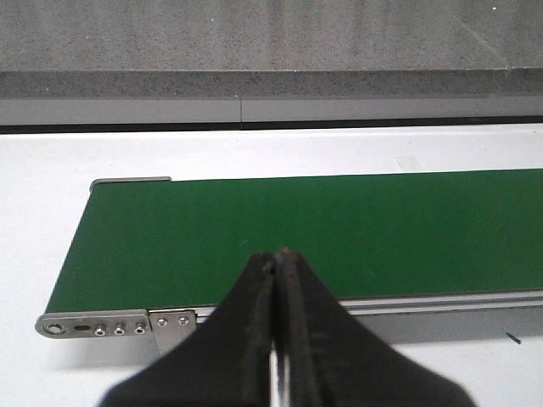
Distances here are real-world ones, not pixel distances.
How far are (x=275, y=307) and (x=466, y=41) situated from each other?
2.199ft

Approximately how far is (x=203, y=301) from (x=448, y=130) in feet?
1.59

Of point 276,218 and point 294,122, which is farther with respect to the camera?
point 294,122

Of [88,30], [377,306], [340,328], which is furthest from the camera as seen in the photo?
[88,30]

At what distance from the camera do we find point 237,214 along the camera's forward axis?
39.2 cm

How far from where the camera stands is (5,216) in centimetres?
47.4

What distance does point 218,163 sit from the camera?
562 mm

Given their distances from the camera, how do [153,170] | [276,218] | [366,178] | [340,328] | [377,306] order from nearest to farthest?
[340,328] → [377,306] → [276,218] → [366,178] → [153,170]

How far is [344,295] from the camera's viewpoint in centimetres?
32.6

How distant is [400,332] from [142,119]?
0.45 m

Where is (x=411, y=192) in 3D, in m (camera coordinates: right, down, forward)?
(0.141, 0.007, 0.422)

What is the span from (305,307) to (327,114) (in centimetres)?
56.1

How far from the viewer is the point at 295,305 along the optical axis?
8.8cm

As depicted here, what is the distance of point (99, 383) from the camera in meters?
0.34

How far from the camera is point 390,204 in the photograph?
0.41 meters

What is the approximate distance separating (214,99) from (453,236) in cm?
36.8

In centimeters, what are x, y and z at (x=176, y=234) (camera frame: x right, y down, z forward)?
(-8.6, 4.4, 37.2)

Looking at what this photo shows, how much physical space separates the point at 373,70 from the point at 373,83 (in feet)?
0.06

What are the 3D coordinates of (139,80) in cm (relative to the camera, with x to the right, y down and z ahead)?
(-17.8, -13.9, 56.0)

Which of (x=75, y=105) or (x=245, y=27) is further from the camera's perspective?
(x=245, y=27)

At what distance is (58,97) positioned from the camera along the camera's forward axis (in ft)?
1.88

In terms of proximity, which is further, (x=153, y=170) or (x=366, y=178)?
(x=153, y=170)

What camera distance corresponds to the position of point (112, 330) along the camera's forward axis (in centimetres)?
31.2
